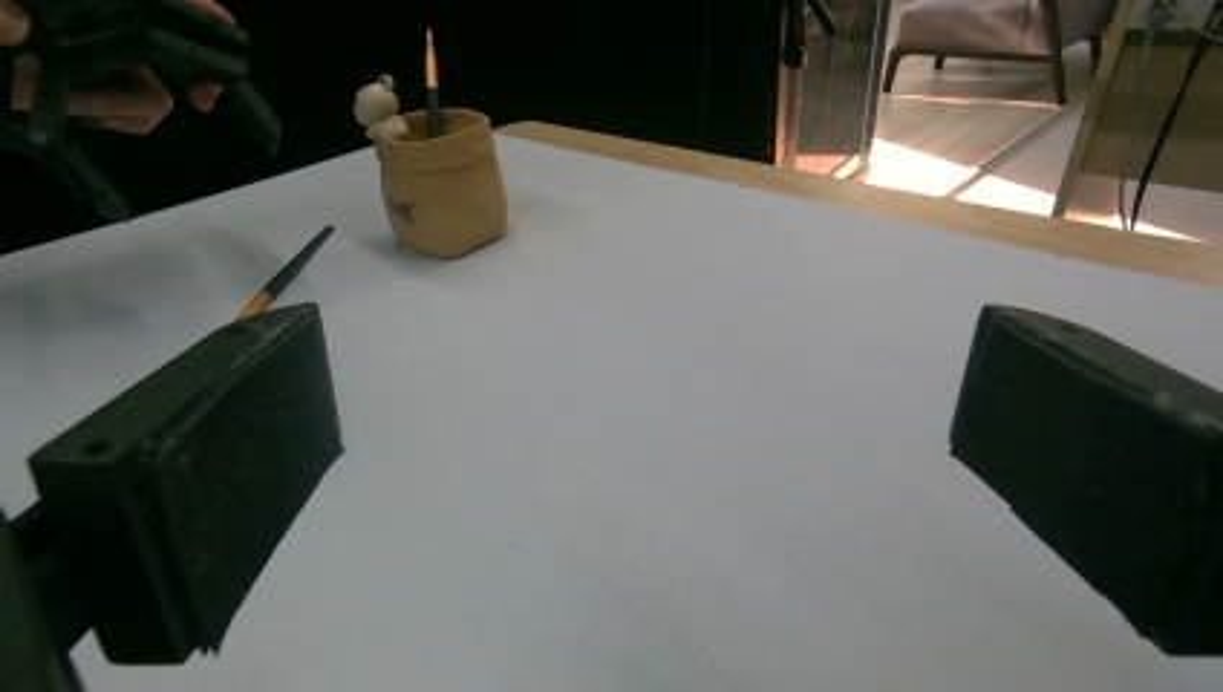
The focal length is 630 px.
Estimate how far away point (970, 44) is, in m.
2.76
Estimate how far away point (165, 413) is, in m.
0.06
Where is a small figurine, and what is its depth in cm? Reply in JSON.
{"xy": [376, 108], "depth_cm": 37.6}
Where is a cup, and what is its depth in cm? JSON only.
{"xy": [442, 188], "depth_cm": 37.4}
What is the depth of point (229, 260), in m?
0.44
